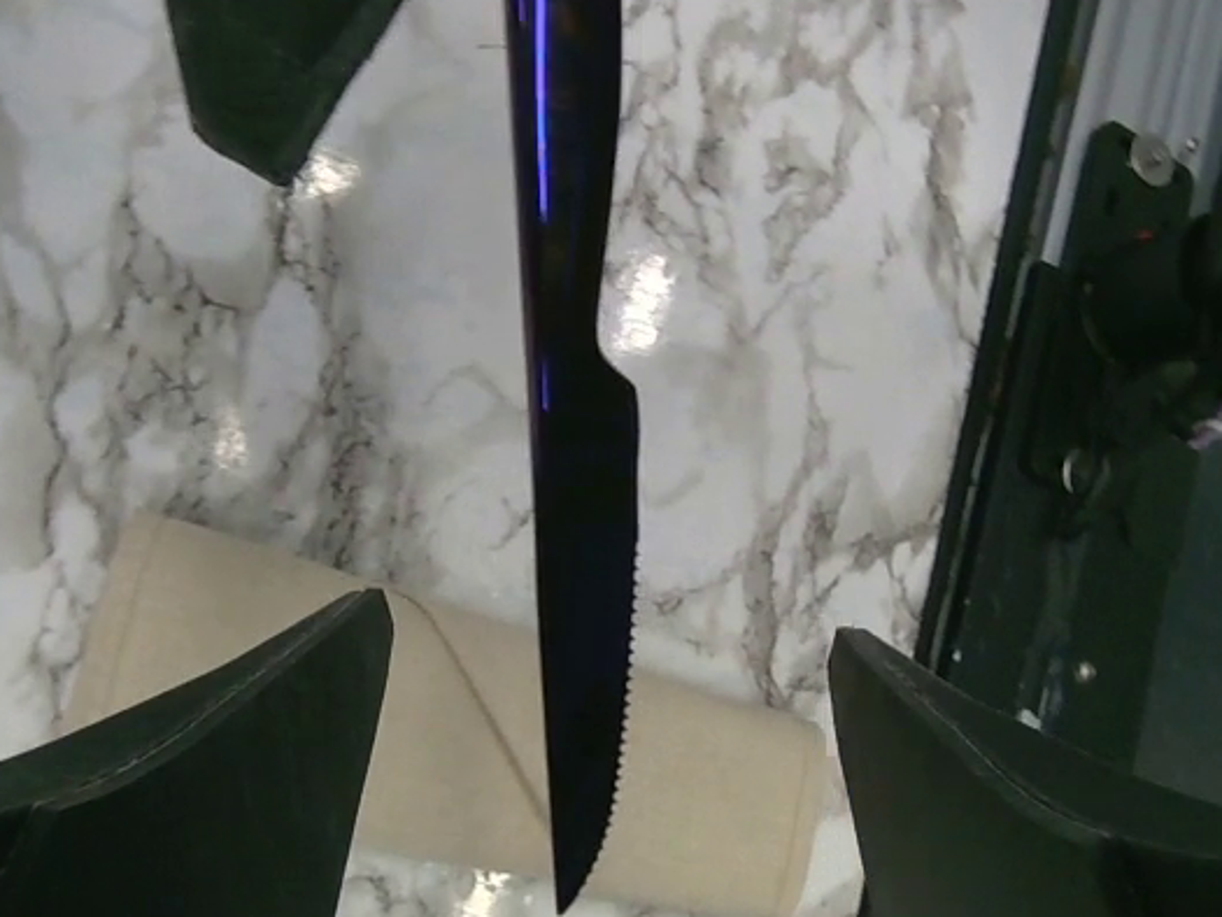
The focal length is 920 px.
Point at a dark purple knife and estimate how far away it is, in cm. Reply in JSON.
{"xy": [562, 5], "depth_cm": 13.0}
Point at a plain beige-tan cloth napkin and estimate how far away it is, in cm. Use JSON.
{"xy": [720, 778], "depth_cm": 34.7}
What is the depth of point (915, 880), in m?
0.101
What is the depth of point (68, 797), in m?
0.078
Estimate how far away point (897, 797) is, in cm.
10.7
